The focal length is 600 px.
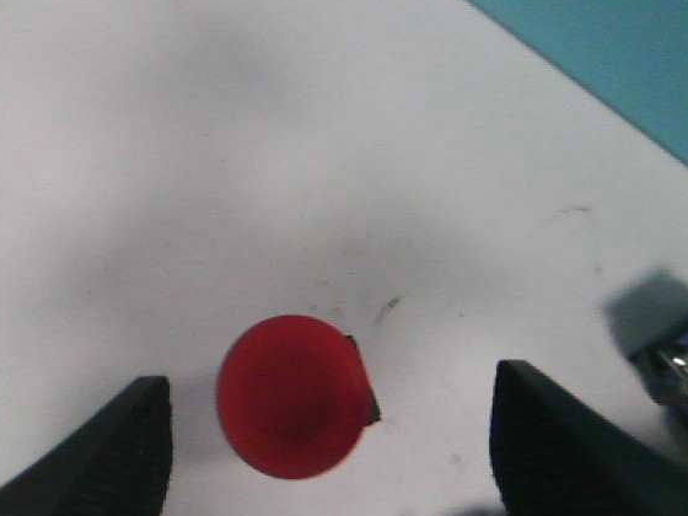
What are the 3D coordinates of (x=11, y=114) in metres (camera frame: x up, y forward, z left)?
(0.061, 0.256, 0.141)

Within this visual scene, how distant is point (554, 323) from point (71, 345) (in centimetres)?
18.1

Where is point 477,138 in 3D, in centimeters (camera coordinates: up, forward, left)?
(4.8, 24.0, -5.4)

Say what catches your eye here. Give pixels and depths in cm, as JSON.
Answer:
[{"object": "box wall", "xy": [643, 39], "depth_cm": 23.4}]

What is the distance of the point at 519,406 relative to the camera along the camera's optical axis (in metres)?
0.10

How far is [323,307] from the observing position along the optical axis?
0.23m

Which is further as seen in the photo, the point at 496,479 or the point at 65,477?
the point at 496,479

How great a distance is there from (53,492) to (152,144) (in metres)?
0.20

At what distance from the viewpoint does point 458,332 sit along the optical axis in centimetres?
22.8

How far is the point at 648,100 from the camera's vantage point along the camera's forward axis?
242 millimetres

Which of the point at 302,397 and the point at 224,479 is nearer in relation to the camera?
the point at 302,397

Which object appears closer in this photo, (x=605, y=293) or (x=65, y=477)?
(x=65, y=477)

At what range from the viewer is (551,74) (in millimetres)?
241

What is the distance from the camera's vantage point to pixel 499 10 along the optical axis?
0.26 m

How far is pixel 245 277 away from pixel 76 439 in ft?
0.51

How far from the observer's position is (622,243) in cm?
22.8

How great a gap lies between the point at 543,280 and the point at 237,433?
0.425 feet

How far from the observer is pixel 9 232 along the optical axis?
245 mm
